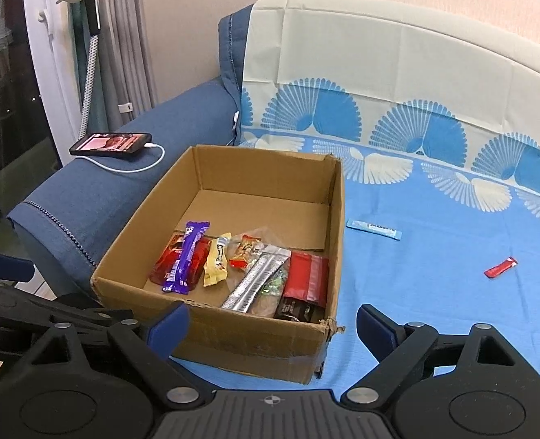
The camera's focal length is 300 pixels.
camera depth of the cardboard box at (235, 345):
32.1 cm.
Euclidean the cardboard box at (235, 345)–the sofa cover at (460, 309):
36.4 cm.
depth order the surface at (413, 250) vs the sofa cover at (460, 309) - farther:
The surface at (413, 250).
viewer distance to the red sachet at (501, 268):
46.8 cm.
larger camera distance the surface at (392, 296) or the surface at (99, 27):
The surface at (99, 27).
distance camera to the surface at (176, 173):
52.4 cm.
